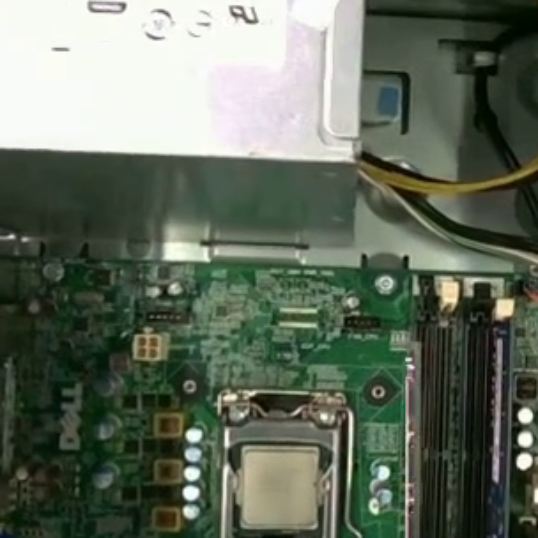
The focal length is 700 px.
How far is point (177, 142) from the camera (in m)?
0.14
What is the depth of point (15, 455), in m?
0.28
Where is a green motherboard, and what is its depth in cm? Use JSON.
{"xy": [222, 430], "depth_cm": 27.5}
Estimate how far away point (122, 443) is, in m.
0.28
